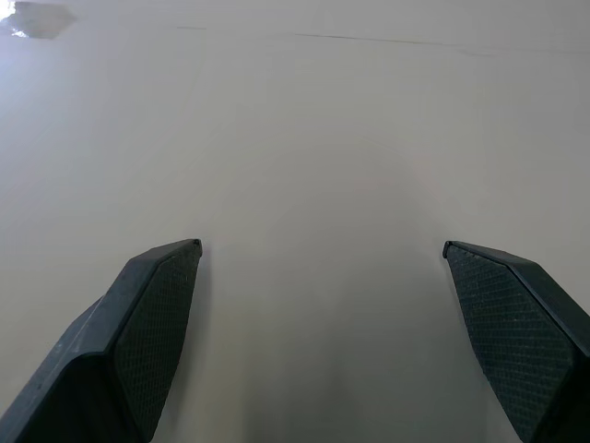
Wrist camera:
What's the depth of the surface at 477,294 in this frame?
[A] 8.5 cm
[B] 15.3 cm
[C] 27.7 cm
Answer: A
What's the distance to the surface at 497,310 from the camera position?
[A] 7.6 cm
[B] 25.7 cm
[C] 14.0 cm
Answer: A
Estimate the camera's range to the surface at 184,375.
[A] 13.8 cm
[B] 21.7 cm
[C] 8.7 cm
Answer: C
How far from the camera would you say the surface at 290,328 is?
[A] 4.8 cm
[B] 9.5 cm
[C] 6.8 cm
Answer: B
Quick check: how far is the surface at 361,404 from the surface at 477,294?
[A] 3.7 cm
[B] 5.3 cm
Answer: A
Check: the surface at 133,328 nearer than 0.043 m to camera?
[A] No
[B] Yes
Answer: A
